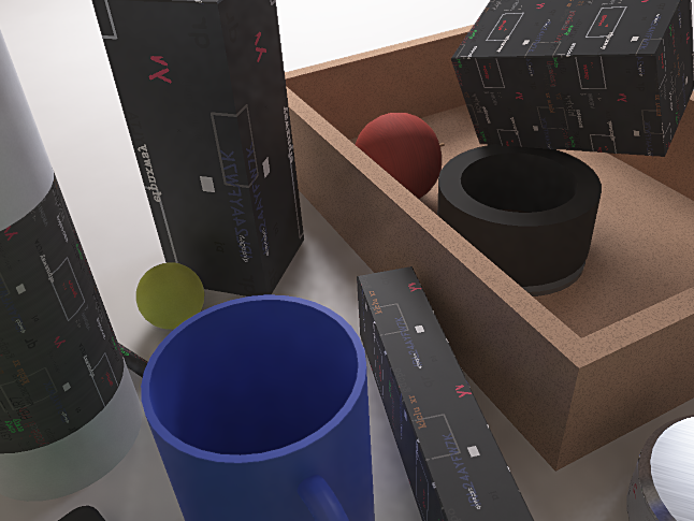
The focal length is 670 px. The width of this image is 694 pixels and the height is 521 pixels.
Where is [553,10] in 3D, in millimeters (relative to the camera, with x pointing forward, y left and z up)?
(440, -133, 161)

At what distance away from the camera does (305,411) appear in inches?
12.69

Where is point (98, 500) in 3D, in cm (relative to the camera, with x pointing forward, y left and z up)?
(33.9, 12.7, -12.2)

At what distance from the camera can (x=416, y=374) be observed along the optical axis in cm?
33.0

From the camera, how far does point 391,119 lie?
49.7cm

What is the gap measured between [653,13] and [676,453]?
0.251 m

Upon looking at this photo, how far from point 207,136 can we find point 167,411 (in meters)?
0.178

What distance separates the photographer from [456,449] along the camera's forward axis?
0.294 m

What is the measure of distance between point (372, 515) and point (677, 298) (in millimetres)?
177

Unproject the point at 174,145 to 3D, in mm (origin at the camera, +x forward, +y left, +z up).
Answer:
(398, 102, 68)

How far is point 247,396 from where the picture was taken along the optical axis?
1.029 feet

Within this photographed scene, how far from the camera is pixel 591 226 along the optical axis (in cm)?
43.8

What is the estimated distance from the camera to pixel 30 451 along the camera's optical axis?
1.042 feet

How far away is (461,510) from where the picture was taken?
270 millimetres

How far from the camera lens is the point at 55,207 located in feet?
0.936

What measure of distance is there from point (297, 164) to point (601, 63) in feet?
0.800
